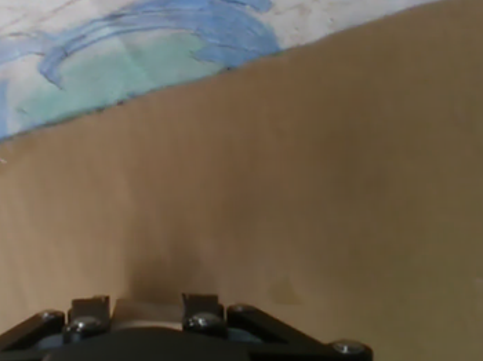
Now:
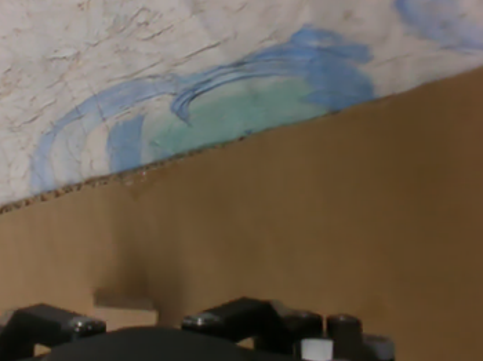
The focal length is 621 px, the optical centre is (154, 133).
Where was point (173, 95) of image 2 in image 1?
[40, 55]
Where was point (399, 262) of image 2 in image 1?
[306, 239]
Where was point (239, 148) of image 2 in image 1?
[117, 113]
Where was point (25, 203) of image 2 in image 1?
out of view
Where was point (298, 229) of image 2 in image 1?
[187, 203]
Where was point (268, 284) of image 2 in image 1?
[153, 266]
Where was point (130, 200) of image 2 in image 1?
out of view
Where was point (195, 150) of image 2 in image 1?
[67, 117]
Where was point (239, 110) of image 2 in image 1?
[117, 70]
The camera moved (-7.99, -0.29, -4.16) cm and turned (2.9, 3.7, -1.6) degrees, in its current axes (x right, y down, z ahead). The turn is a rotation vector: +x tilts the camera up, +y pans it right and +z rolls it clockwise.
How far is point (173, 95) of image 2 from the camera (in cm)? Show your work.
Match in image 1: (40, 55)
Lens distortion: small
Without the rotation = (40, 55) rotated by (-2.9, -3.7, 1.6) degrees = (1, 82)
Shift in x = 1 − 173 = -172 px
Pixels from centre = 1 − 154 = -153 px
Depth = (focal length × move right − pixels from centre × move ahead) / shift = (621 × (-7.99) − (-153) × (-4.16)) / (-172) = (-4961.79 − 636.48) / (-172) = -5598.27 / (-172) = 32.5 cm
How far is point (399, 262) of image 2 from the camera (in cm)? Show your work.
Match in image 1: (306, 239)
Lens distortion: small
Without the rotation = (306, 239) rotated by (-2.9, -3.7, 1.6) degrees = (262, 274)
Shift in x = 262 − 399 = -137 px
Pixels from centre = 262 − 154 = 108 px
Depth = (focal length × move right − pixels from centre × move ahead) / shift = (621 × (-7.99) − 108 × (-4.16)) / (-137) = (-4961.79 − (-449.28)) / (-137) = -4512.51 / (-137) = 32.9 cm
